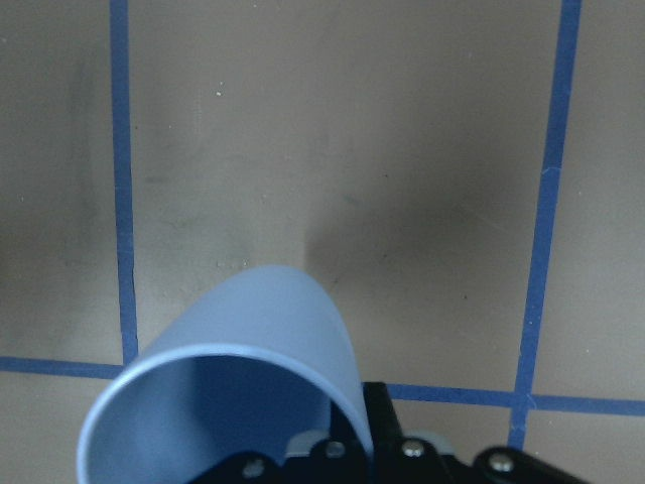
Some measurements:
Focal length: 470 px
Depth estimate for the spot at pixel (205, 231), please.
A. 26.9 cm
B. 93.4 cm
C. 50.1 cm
A.
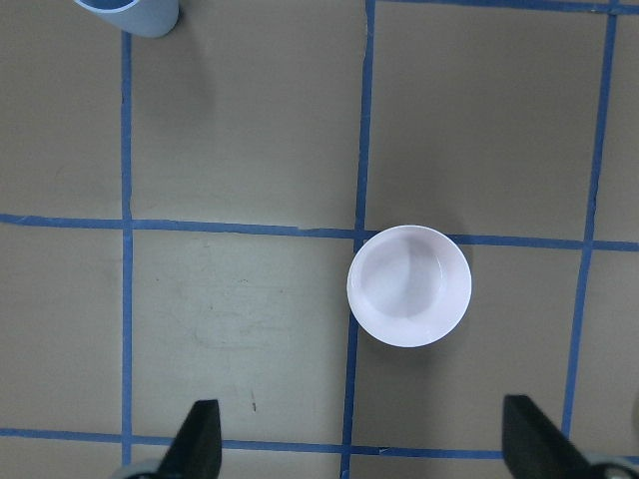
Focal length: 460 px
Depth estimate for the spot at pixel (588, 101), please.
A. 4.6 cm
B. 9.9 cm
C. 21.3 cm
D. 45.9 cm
D.
